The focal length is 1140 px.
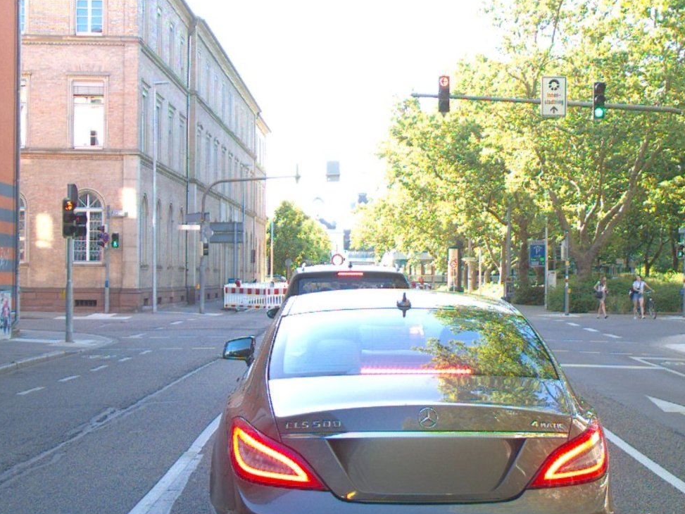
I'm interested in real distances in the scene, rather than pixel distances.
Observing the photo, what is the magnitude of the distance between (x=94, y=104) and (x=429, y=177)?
32.2 meters

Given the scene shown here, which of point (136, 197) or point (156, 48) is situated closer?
point (136, 197)

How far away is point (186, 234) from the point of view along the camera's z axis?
56.3 meters

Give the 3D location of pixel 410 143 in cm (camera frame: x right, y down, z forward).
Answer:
(415, -664, 6970)

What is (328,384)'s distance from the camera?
15.0ft

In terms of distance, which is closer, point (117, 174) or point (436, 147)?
point (117, 174)

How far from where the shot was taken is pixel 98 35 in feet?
147

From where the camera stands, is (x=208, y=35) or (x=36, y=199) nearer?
(x=36, y=199)

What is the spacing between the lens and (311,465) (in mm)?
4573

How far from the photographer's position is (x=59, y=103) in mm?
44716

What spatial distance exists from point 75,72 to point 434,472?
4223 centimetres

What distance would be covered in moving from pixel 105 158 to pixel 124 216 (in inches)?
89.1

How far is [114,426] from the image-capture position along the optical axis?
472 inches

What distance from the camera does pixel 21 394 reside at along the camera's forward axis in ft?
50.3

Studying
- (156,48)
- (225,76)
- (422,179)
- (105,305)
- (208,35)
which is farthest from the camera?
(422,179)

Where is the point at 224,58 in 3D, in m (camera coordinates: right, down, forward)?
(-6.75, -10.90, 65.81)

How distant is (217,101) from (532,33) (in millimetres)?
22973

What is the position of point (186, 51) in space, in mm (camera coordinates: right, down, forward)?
(-7649, -9657, 56531)

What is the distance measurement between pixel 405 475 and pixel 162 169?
151ft

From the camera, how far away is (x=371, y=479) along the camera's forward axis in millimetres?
4491

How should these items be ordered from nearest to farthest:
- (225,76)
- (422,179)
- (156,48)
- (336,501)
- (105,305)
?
(336,501) → (105,305) → (156,48) → (225,76) → (422,179)

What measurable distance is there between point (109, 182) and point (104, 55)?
4655 mm

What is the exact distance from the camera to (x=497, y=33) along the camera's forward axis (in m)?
47.1
